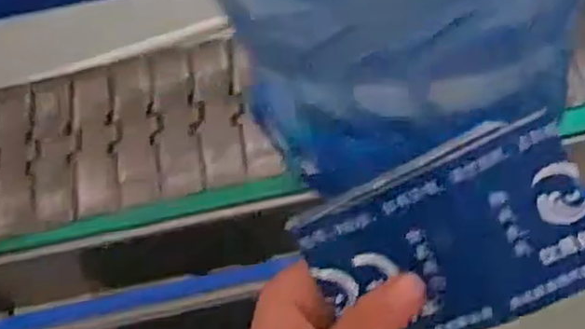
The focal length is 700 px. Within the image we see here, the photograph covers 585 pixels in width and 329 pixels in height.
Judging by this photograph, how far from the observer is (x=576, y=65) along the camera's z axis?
601 mm

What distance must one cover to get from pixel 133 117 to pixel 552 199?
18.44 inches

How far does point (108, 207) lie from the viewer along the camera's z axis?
64.4cm

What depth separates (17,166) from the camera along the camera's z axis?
0.681 metres

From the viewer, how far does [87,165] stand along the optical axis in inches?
26.22

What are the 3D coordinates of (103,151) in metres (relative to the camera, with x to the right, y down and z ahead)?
(-0.172, -0.013, 0.668)

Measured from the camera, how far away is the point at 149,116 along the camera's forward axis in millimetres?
666

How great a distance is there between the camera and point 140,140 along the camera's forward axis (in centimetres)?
66.2

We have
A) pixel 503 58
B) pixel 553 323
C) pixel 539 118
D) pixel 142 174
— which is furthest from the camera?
pixel 553 323

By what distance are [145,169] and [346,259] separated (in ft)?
1.273

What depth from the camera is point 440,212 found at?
28.8cm

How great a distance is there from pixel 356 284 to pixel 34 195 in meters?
0.451

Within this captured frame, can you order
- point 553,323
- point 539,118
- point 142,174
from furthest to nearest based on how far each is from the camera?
point 553,323
point 142,174
point 539,118

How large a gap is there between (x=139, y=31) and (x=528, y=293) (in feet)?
2.747

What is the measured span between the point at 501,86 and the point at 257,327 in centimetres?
18.1

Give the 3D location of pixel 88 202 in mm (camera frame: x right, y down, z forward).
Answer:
(-179, 33, 649)

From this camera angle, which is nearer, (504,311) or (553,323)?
(504,311)

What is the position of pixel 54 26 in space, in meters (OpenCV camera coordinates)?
(-0.292, -0.172, 0.894)

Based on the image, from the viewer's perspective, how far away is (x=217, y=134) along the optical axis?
0.649 meters

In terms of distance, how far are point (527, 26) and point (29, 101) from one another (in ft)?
1.662

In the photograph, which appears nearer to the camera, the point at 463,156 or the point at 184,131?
the point at 463,156

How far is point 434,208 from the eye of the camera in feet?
0.942

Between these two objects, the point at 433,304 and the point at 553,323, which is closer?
the point at 433,304
